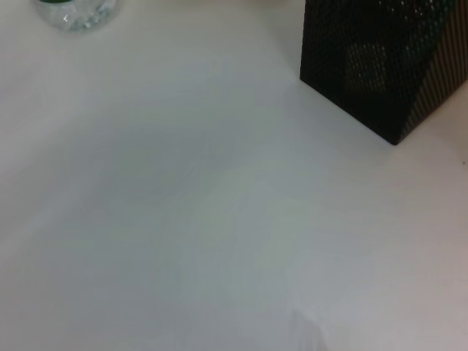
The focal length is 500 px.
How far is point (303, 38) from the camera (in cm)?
27.3
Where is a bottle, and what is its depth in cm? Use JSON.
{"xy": [73, 16], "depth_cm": 33.2}
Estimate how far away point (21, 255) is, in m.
0.278
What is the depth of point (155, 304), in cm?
25.7
